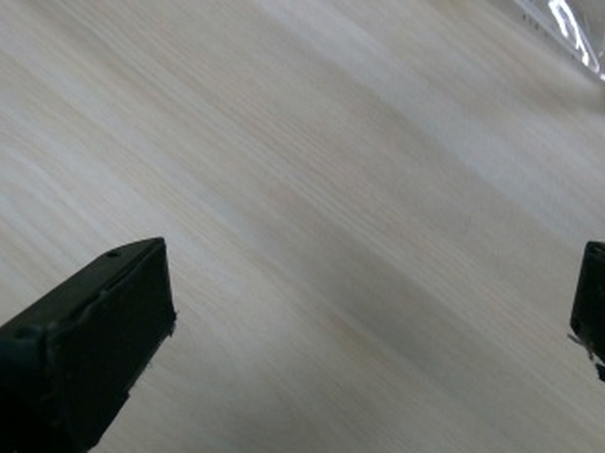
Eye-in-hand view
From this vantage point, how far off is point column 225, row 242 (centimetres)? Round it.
about 17 centimetres
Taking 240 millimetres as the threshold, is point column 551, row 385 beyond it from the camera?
no
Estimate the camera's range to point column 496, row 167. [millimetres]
about 161 millimetres
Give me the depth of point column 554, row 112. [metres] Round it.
about 0.16 metres
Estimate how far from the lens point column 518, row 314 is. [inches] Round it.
about 6 inches
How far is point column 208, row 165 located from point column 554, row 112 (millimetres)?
about 143 millimetres
